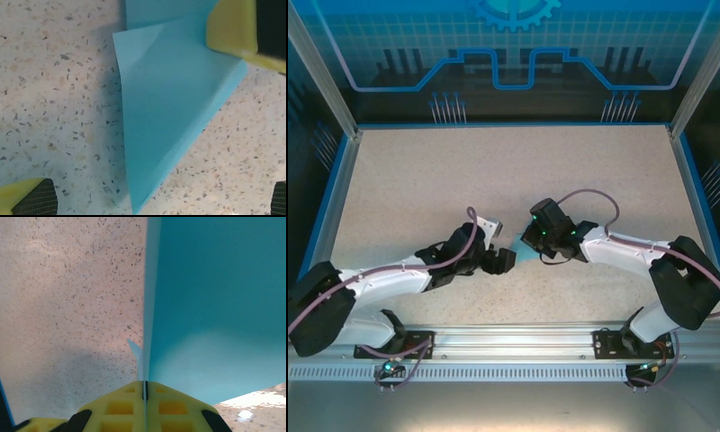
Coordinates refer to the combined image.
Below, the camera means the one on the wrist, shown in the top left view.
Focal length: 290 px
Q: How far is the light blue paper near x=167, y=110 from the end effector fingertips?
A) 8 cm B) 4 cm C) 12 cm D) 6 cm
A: D
